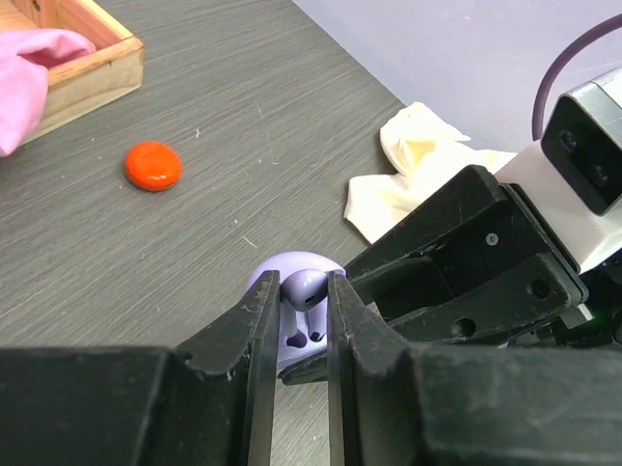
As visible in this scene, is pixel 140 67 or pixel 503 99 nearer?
pixel 140 67

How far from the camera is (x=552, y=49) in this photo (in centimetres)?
52.5

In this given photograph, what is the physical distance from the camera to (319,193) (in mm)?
458

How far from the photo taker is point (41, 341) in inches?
10.87

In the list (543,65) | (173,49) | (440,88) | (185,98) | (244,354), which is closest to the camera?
(244,354)

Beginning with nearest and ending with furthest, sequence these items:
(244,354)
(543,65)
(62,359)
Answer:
(62,359), (244,354), (543,65)

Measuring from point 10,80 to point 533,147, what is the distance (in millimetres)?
333

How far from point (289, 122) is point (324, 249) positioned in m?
0.176

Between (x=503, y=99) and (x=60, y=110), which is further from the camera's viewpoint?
(x=503, y=99)

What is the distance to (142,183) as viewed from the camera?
0.358m

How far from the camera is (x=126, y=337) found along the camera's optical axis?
0.300m

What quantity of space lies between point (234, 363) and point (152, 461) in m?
0.032

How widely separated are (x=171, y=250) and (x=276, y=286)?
0.812 ft

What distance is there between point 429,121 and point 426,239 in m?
0.440

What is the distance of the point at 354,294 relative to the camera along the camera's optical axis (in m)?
0.118

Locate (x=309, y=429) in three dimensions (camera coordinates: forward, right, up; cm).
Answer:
(32.1, -0.1, -15.6)

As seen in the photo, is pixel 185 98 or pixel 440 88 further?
pixel 440 88

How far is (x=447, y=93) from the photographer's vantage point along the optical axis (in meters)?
0.629

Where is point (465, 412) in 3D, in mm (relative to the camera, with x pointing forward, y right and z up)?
(31, 12, -14)

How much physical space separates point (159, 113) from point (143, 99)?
2.4 cm

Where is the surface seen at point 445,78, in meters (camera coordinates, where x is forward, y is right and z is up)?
(0.619, 0.205, 0.235)

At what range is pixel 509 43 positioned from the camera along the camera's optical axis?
549 mm

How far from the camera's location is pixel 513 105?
23.05 inches
